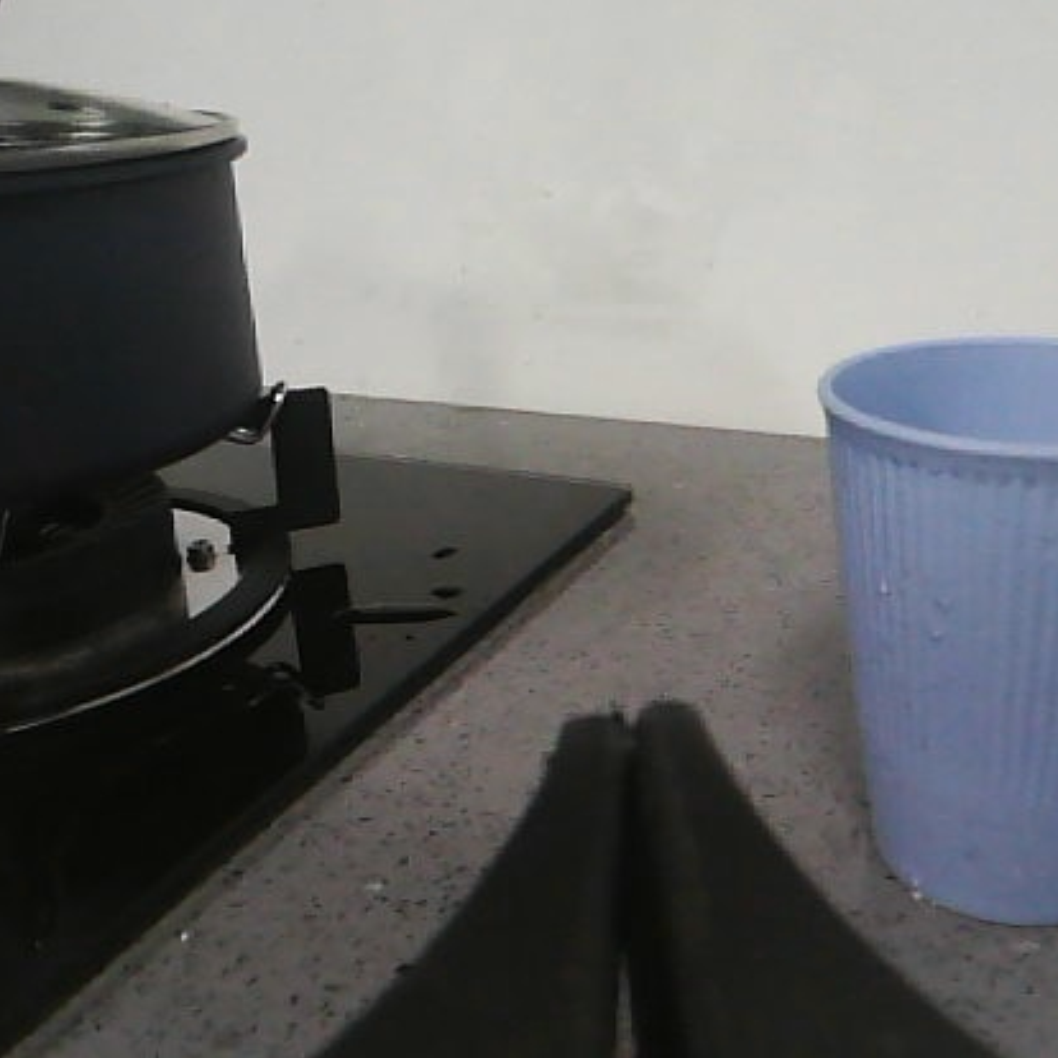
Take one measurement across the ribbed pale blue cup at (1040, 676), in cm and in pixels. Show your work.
Physical size ~ 12.3 cm
Edges: (1040, 338), (1040, 923)
Size in pixels = 923 - 338 = 585 px
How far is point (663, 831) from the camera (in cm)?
9.0
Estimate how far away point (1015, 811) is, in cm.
24.0
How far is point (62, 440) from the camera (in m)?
0.321
